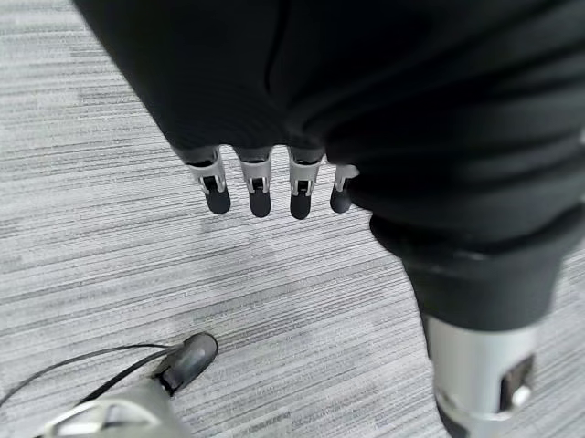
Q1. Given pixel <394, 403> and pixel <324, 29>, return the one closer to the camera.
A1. Pixel <324, 29>.

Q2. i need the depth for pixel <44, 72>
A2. 558 millimeters.

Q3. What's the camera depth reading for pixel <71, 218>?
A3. 534 millimeters.

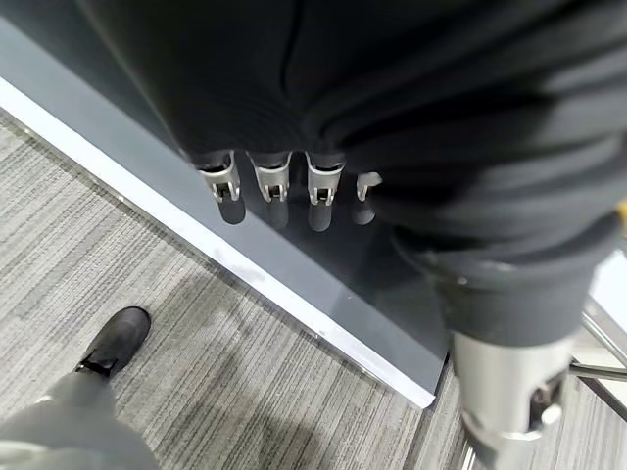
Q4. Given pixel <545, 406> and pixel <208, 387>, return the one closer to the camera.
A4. Pixel <545, 406>.

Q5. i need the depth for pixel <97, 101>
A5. 432 millimeters.

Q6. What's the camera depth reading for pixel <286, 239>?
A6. 512 millimeters.

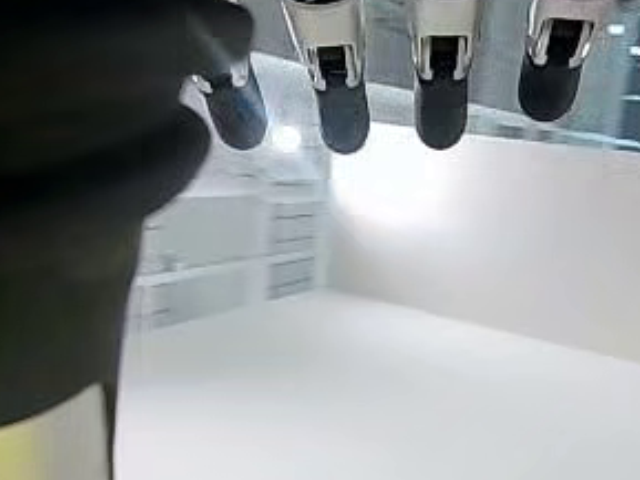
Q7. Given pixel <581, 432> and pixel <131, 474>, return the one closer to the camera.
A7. Pixel <131, 474>.

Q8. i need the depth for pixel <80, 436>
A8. 71 millimeters.

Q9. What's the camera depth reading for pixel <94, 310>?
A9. 66 millimeters.

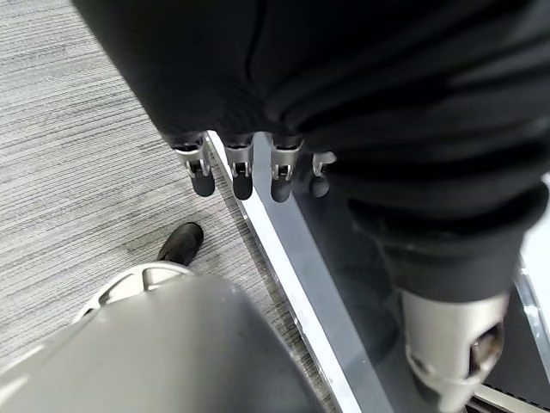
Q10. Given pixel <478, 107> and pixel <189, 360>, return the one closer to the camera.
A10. Pixel <478, 107>.

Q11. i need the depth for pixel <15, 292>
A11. 501 millimeters.

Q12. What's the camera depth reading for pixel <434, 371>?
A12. 70 millimeters.

